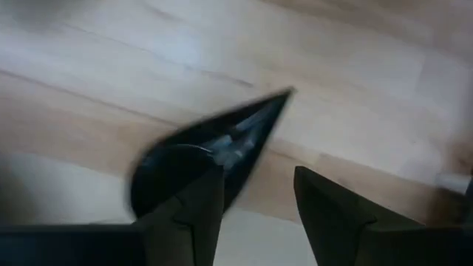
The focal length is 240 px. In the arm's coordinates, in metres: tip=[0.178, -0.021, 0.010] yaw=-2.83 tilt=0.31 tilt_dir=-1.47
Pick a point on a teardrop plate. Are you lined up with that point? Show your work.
Teardrop plate: pixel (221, 137)
Spot straight below the gripper: (253, 166)
Error right in the picture: about -0.017 m
Error up in the picture: about 0.016 m
Picture right, in the arm's axes = (cos(yaw), sin(yaw)) = (cos(-2.83), sin(-2.83)) = (-0.952, -0.307)
Picture up, in the arm's axes = (-sin(yaw), cos(yaw)) = (0.307, -0.952)
Move = error right * picture right + error up * picture up = -0.017 * (-0.952, -0.307) + 0.016 * (0.307, -0.952) = (0.021, -0.010) m
Target = tip + move = (0.178, -0.021) + (0.021, -0.010) = (0.199, -0.031) m
Length of the move = sqrt(0.021^2 + (-0.010)^2) = 0.023 m
Lined up (within 0.02 m)? 0.023 >= 0.02, so no
